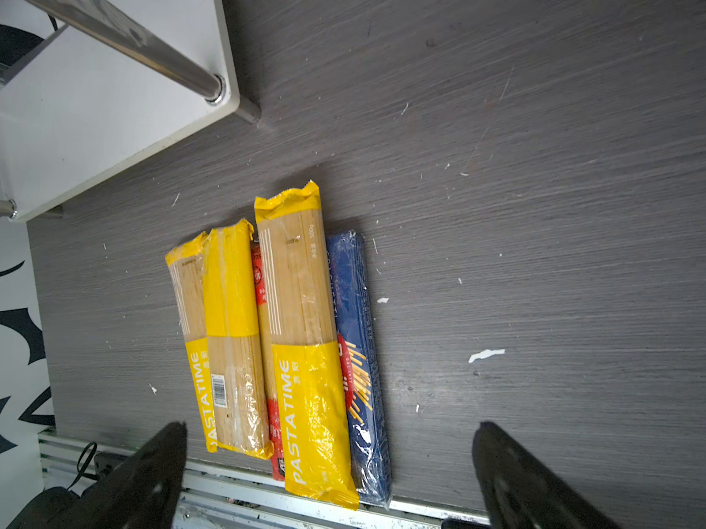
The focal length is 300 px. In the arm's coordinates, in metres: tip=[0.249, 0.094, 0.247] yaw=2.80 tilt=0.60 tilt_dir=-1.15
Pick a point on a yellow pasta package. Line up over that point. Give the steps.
Yellow pasta package: at (303, 331)
Where the gripper would land: (437, 309)
Error right in the image ≈ -0.125 m
Error up in the image ≈ -0.022 m
Image right, in the arm's axes = (cos(yaw), sin(yaw)) = (cos(2.80), sin(2.80)) = (-0.942, 0.335)
Image up, in the arm's axes = (-sin(yaw), cos(yaw)) = (-0.335, -0.942)
Move = error right * image right + error up * image up = -0.125 * (-0.942, 0.335) + (-0.022) * (-0.335, -0.942) = (0.125, -0.021) m
Target = tip + move = (0.249, 0.094) + (0.125, -0.021) = (0.374, 0.073) m
Distance to move = sqrt(0.125^2 + (-0.021)^2) = 0.127 m
Lined up to begin with (within 0.02 m)? 0.127 >= 0.02, so no
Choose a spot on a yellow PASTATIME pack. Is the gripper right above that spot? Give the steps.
Yellow PASTATIME pack: at (312, 399)
Where the gripper would land: (437, 309)
Error right in the image ≈ -0.113 m
Error up in the image ≈ -0.087 m
Image right, in the arm's axes = (cos(yaw), sin(yaw)) = (cos(2.80), sin(2.80)) = (-0.942, 0.335)
Image up, in the arm's axes = (-sin(yaw), cos(yaw)) = (-0.335, -0.942)
Move = error right * image right + error up * image up = -0.113 * (-0.942, 0.335) + (-0.087) * (-0.335, -0.942) = (0.136, 0.044) m
Target = tip + move = (0.249, 0.094) + (0.136, 0.044) = (0.385, 0.138) m
Distance to move = sqrt(0.136^2 + 0.044^2) = 0.143 m
Lined up (within 0.02 m)? 0.143 >= 0.02, so no
